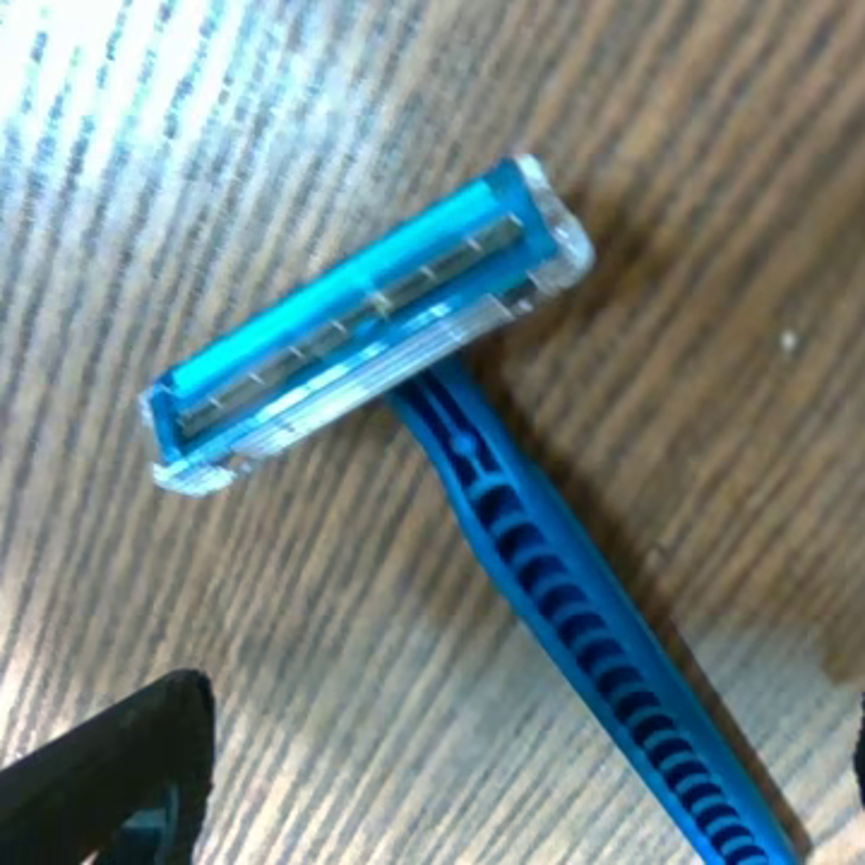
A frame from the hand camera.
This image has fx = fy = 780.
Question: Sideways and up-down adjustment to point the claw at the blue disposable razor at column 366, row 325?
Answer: left 1.4 cm and up 5.1 cm

